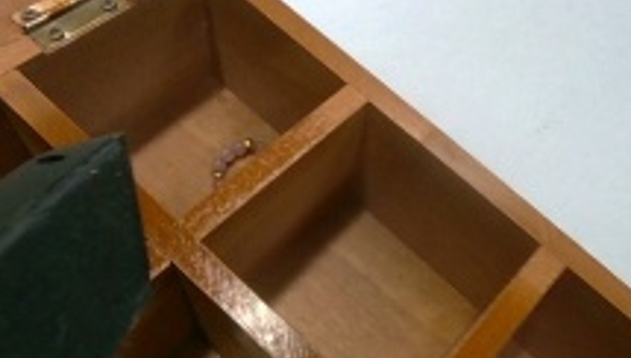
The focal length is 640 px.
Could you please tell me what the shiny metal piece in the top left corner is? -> A brass hinge
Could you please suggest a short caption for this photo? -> Wooden box with divided compartments
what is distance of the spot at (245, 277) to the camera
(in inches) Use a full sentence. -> The estimated depth of the spot at (245, 277) from the camera is 7.1in.
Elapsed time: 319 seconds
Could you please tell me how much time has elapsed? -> The elapsed time is 319 seconds.
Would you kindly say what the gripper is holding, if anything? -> Nothing that can be seen
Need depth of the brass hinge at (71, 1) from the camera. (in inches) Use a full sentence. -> The brass hinge at (71, 1) has a depth from the camera of 6.8in.
